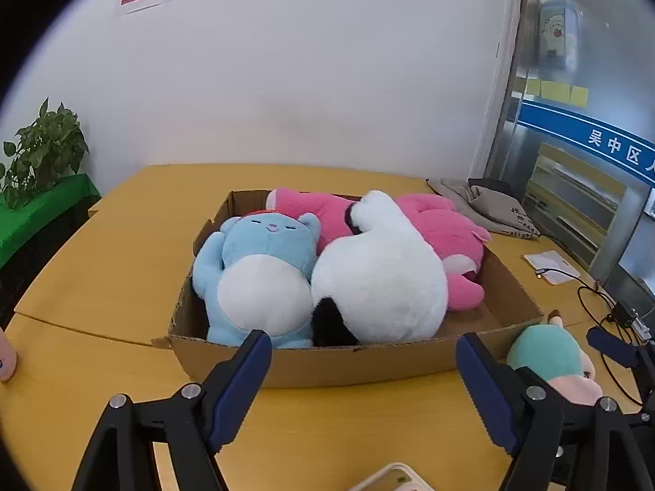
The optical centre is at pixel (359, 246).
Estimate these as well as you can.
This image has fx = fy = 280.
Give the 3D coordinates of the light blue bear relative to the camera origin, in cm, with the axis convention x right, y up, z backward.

[-10.8, -1.3, -26.4]

